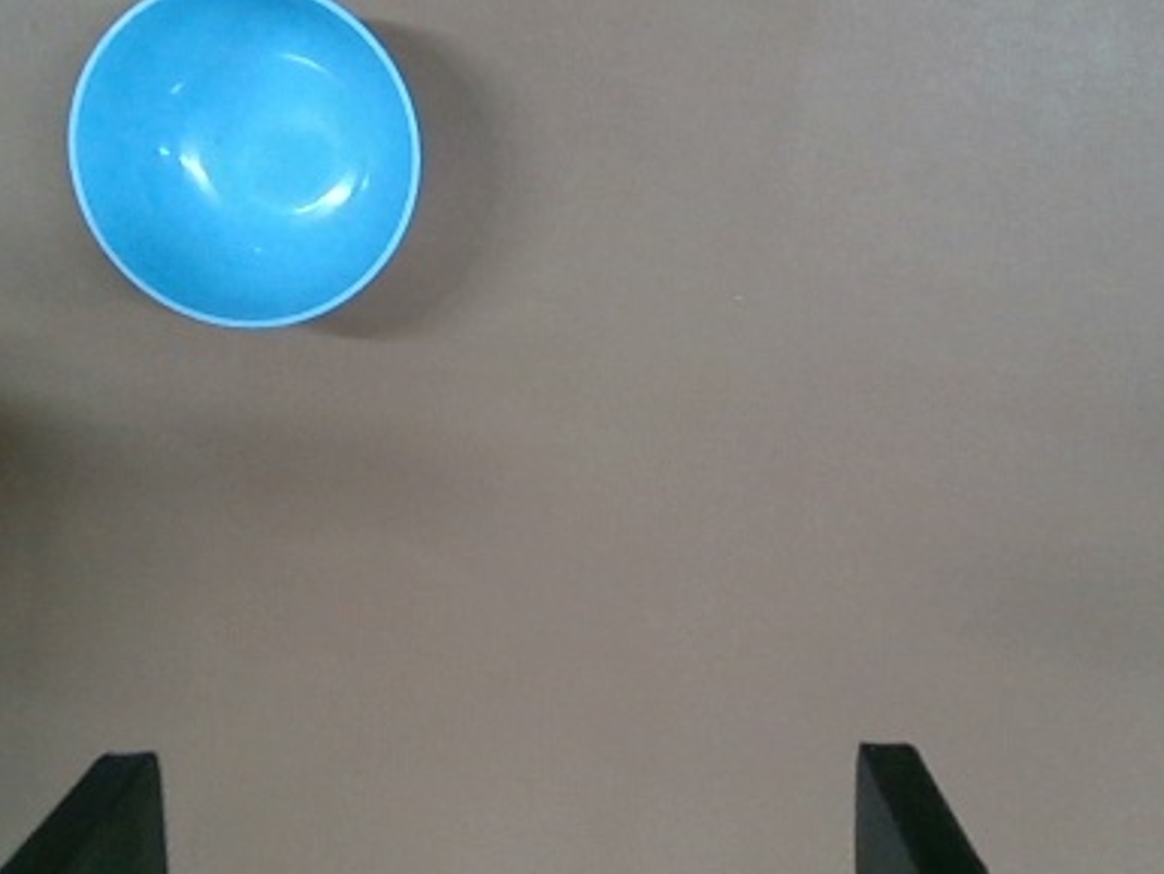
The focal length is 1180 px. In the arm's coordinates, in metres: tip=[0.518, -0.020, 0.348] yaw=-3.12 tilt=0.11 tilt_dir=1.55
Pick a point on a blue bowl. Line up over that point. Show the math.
Blue bowl: pixel (240, 116)
Going straight down, the gripper lands at: (569, 309)
Gap right in the picture ≈ -0.134 m
Gap up in the picture ≈ 0.087 m
Picture right, in the arm's axes = (cos(yaw), sin(yaw)) = (cos(-3.12), sin(-3.12)) = (-1.000, -0.022)
Picture up, in the arm's axes = (-sin(yaw), cos(yaw)) = (0.022, -1.000)
Move = gap right × picture right + gap up × picture up = -0.134 × (-1.000, -0.022) + 0.087 × (0.022, -1.000) = (0.136, -0.084) m
New position = tip + move = (0.518, -0.020) + (0.136, -0.084) = (0.654, -0.104) m
Distance to move = √(0.136² + (-0.084)²) = 0.160 m
Lined up already (within 0.02 m)? 0.160 ≥ 0.02, so no
